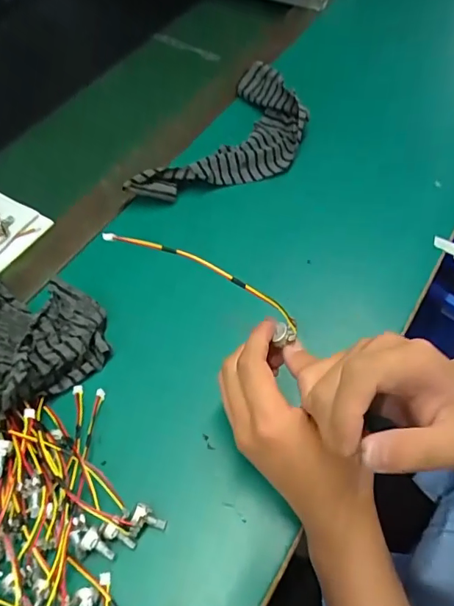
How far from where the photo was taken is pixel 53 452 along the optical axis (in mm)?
350

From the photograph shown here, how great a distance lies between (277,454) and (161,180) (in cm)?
31.2

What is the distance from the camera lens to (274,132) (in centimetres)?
56.9

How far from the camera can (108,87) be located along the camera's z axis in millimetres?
924

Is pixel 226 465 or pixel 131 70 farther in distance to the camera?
pixel 131 70

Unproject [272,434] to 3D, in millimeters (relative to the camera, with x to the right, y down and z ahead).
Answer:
(28, 81, 298)

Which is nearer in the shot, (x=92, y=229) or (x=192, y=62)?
(x=92, y=229)

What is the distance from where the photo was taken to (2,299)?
16.38 inches

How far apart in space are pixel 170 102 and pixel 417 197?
2.955 feet

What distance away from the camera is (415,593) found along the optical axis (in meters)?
0.36

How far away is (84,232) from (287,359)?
0.918 ft

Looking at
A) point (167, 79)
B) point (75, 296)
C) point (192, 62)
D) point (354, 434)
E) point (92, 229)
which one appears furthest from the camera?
point (167, 79)

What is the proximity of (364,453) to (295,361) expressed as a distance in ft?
0.34

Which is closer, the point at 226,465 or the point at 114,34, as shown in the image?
the point at 226,465

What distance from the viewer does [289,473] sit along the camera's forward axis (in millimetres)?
311

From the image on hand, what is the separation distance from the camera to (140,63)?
2.695 ft

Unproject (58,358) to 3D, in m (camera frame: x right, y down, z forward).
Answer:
(-0.132, 0.044, 0.381)

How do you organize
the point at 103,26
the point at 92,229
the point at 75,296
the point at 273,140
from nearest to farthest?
the point at 75,296
the point at 92,229
the point at 273,140
the point at 103,26

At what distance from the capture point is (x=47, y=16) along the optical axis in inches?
34.63

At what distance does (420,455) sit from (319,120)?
0.41 metres

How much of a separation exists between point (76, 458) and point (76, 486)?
0.02 metres

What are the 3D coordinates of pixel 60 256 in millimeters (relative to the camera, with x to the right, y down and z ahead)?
(-174, -49, 508)

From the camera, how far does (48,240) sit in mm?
513
